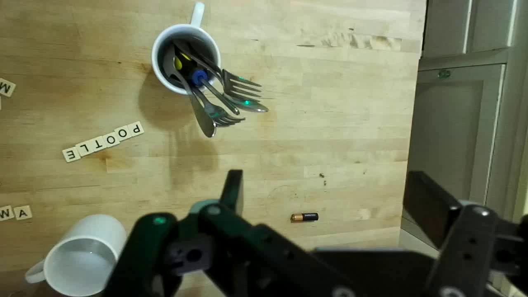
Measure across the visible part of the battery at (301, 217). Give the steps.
True span ≈ 5.4 cm
Edge pixels: (290, 218), (318, 216)
Span in the image = √((318 - 290)² + (218 - 216)²) = 28 px
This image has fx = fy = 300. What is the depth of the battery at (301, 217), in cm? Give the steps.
Depth = focal length × true span / span in the image = 300 × 5.4 / 28 = 57.9 cm
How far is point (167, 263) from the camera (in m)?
0.095
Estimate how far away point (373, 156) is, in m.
0.588
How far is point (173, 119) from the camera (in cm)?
46.9
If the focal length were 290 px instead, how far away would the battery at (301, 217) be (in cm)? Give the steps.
Depth = focal length × true span / span in the image = 290 × 5.4 / 28 = 55.9 cm
